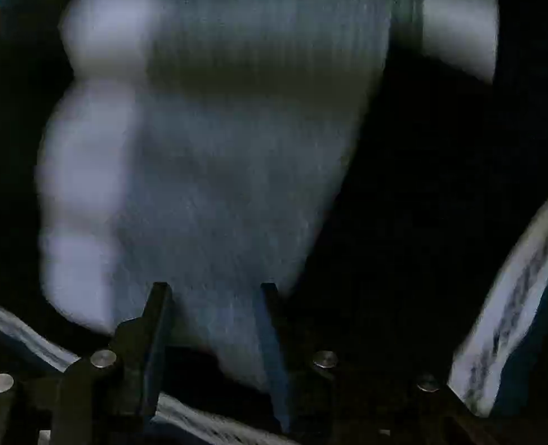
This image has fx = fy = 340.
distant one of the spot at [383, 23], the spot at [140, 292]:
the spot at [140, 292]
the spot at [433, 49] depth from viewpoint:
0.075 metres
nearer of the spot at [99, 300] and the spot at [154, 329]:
the spot at [154, 329]
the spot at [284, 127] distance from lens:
0.089 metres
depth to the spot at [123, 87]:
0.093 metres
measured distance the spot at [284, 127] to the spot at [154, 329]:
0.063 metres
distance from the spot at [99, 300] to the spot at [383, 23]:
0.130 metres
